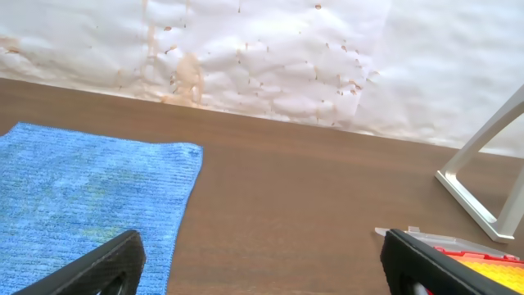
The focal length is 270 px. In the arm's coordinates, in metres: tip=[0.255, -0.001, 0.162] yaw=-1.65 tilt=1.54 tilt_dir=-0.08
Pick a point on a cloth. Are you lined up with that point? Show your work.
Cloth: pixel (74, 197)
Spot straight below the gripper: below the picture
Gap right in the picture ≈ -0.205 m
Gap up in the picture ≈ 0.169 m
Picture right, in the arm's axes = (cos(yaw), sin(yaw)) = (cos(-1.65), sin(-1.65)) = (-0.079, -0.997)
Picture up, in the arm's axes = (-sin(yaw), cos(yaw)) = (0.997, -0.079)
Move = gap right * picture right + gap up * picture up = -0.205 * (-0.079, -0.997) + 0.169 * (0.997, -0.079) = (0.185, 0.191) m
Goal = tip + move = (0.255, -0.001) + (0.185, 0.191) = (0.440, 0.190) m
Distance to move = sqrt(0.185^2 + 0.191^2) = 0.266 m
Lined up (within 0.02 m)? 0.266 >= 0.02, so no
